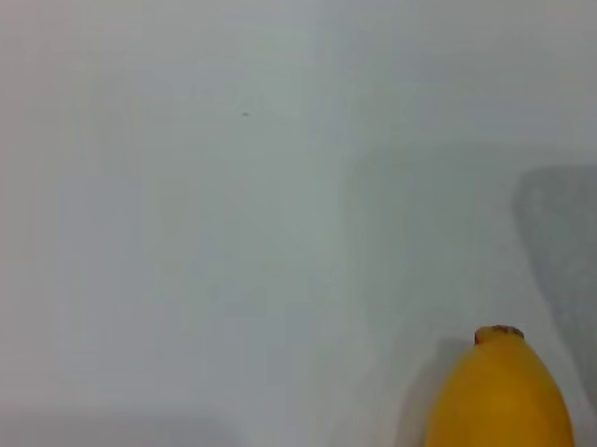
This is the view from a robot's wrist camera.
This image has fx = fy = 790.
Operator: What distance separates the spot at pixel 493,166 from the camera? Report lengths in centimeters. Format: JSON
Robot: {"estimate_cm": 31}
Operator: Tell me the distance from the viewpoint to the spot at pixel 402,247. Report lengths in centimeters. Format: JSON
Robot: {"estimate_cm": 27}
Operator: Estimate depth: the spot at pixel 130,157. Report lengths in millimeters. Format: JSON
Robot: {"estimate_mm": 259}
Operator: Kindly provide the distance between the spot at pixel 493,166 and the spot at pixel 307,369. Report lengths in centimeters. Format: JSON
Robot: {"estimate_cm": 13}
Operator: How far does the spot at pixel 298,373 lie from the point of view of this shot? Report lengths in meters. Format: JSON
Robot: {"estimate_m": 0.23}
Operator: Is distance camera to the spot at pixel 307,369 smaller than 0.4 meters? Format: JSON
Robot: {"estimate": true}
